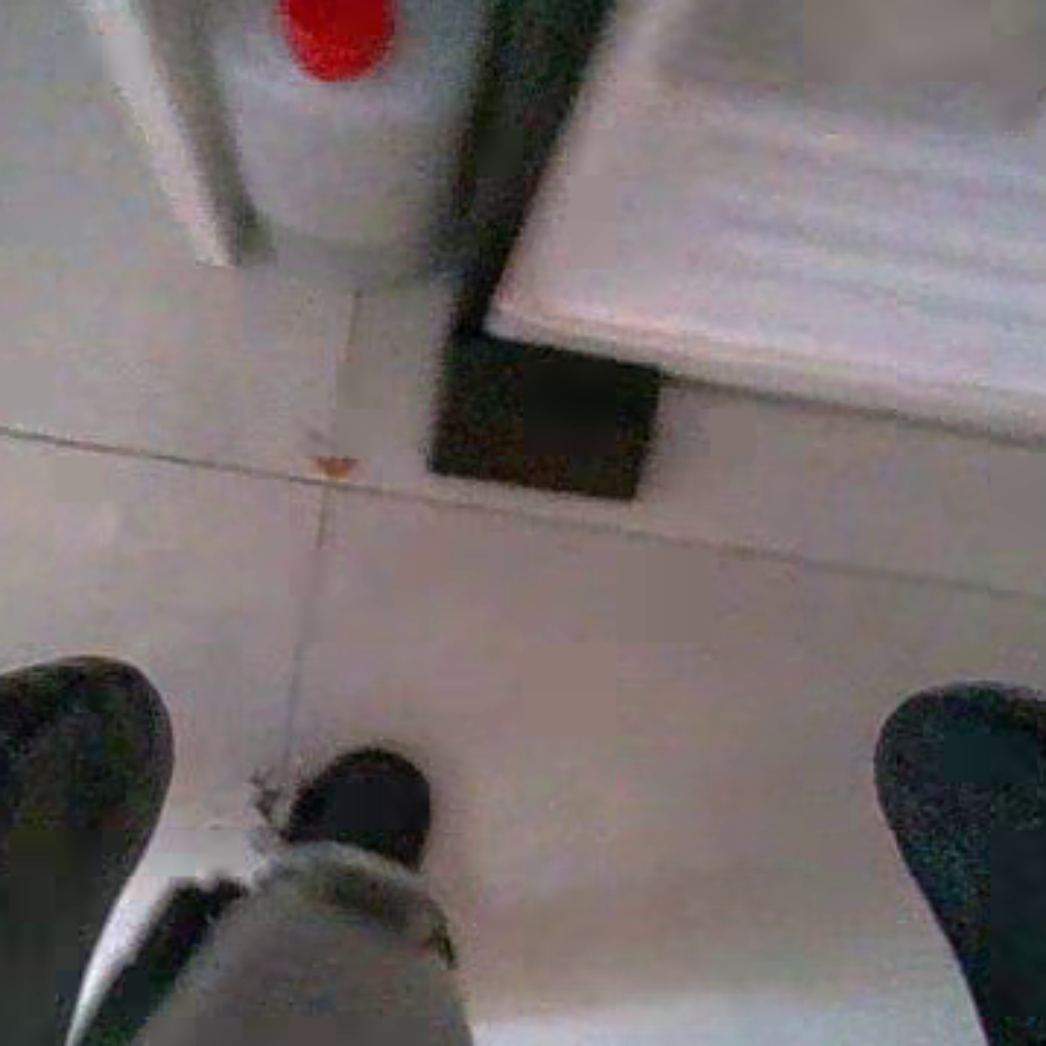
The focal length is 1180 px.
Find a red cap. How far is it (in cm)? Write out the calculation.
Pixel: (337, 16)
Endpoints: (276, 7), (395, 7)
Apparent size = 395 − 276 = 119 px
True size ≈ 4.0 cm
Distance from the camera = focal length × true size ÷ apparent size = 1180 × 4.0 ÷ 119 = 39.7 cm
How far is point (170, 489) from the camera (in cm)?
62.3
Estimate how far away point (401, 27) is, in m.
0.403
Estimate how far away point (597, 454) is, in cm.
60.5
